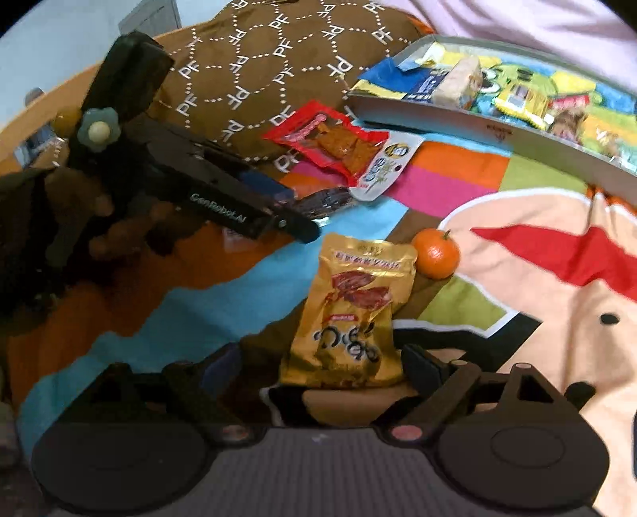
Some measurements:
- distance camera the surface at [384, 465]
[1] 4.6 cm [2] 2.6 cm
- 1
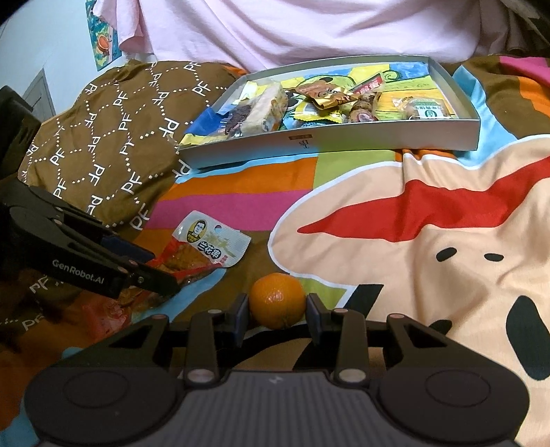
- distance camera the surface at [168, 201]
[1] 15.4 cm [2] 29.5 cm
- 2
